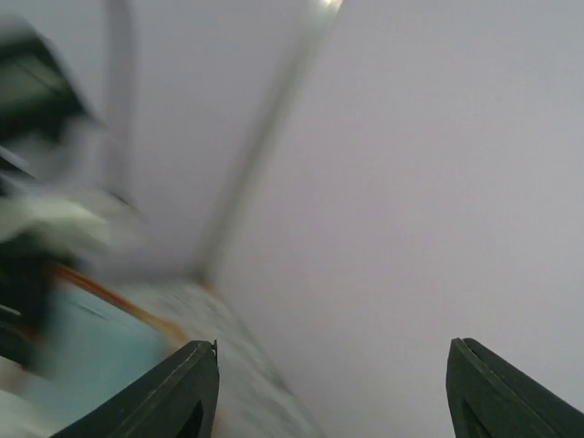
Question: I want the depth gap: how far behind the point at (68, 376) is the point at (386, 151)? Report lengths in metres.
Answer: approx. 0.347 metres

Question: I want the depth gap: how far behind the point at (46, 383) is the point at (386, 356)? Report lengths in metres.
Answer: approx. 0.322 metres

Question: I want the depth gap: how far behind the point at (4, 69) is the point at (442, 45)? Report lengths in metres.
Answer: approx. 0.298 metres

Question: Tell me the distance between the point at (386, 356) and the point at (442, 45). Report lengths in metres.
Answer: approx. 0.477 metres

Question: what is distance of the point at (375, 30) to the camera
Report lengths in metres.
Answer: approx. 0.648 metres

Question: Measure the straight-line distance from the point at (386, 151) to the point at (46, 383). Report lengths in metres.
Answer: approx. 0.515 metres

